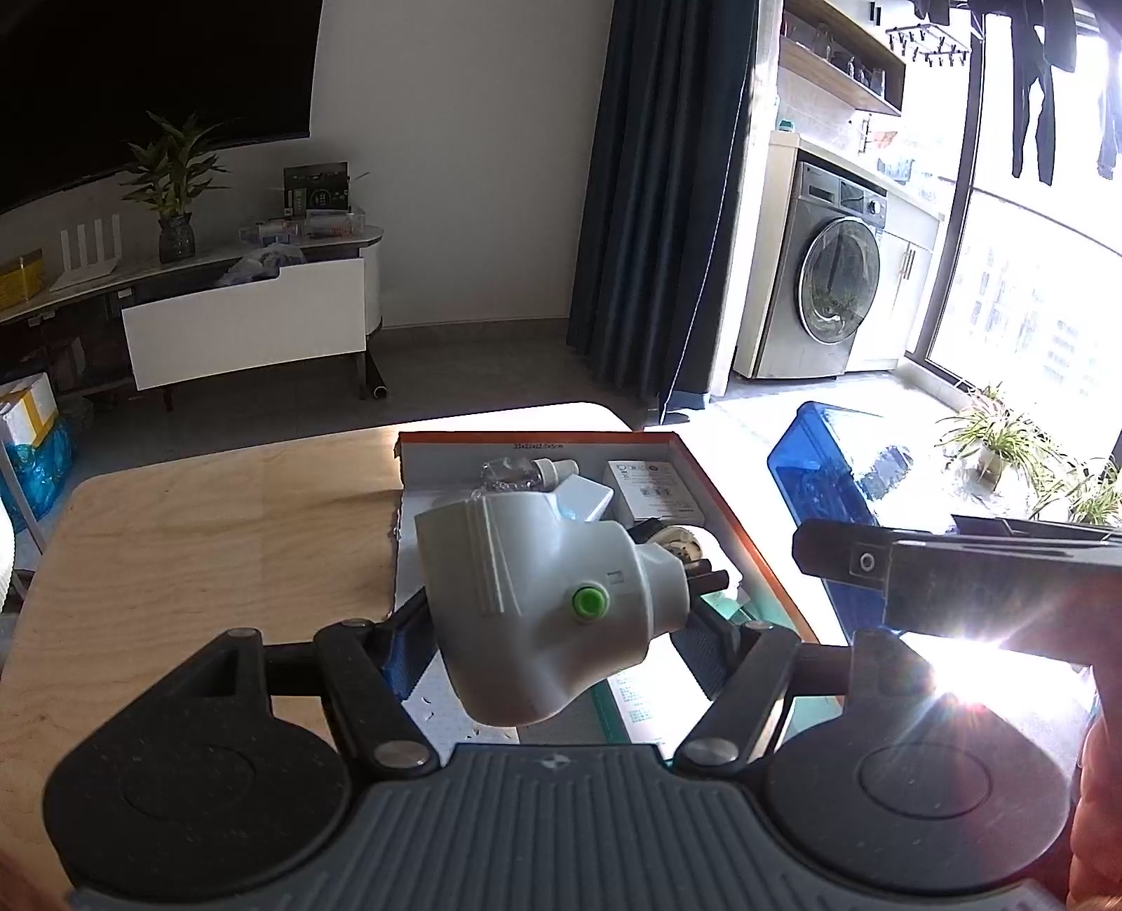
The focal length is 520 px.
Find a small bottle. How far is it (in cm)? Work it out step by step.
Location: (512, 472)
Edge pixels: (481, 474), (578, 474)
Size in the image = 578 - 481 = 97 px
True size ≈ 7.7 cm
Depth = focal length × true size / size in the image = 520 × 7.7 / 97 = 41.3 cm
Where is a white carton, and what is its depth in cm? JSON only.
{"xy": [652, 491], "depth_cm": 39.8}
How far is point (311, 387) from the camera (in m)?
1.392
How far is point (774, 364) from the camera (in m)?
1.777
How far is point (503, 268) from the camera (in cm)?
166.4
